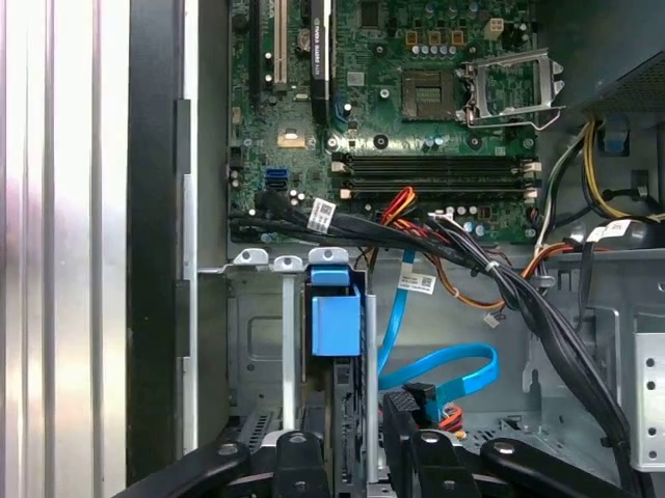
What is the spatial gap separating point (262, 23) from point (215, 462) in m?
0.329

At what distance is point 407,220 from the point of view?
0.287 meters

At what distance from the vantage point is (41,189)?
0.342m

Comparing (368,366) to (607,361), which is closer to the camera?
(368,366)

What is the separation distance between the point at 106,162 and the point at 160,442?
0.868ft

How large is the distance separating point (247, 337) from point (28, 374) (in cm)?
18.6

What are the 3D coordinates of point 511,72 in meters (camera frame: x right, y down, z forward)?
(0.147, -0.147, 0.330)

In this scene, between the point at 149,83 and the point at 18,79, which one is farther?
the point at 18,79

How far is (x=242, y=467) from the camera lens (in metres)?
0.099

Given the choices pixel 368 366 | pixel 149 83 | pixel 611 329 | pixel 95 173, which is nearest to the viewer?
pixel 149 83

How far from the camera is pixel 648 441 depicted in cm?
18.0

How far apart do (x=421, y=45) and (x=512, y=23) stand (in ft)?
0.249

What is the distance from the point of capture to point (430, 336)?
34.1cm

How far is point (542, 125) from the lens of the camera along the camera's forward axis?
31.2 centimetres

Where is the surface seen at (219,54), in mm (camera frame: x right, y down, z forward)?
(-82, -148, 304)

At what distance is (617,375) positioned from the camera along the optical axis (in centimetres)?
23.8

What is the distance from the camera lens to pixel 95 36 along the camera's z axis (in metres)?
0.347

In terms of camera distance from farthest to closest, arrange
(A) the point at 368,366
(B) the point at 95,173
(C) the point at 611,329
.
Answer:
(B) the point at 95,173 → (C) the point at 611,329 → (A) the point at 368,366

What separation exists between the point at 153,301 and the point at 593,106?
1.021ft

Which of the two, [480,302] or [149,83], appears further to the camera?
[480,302]

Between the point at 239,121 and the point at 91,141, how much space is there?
0.132 m

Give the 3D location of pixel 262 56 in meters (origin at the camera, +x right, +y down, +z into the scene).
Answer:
(-0.053, -0.156, 0.324)

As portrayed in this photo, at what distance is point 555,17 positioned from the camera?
31.3 cm
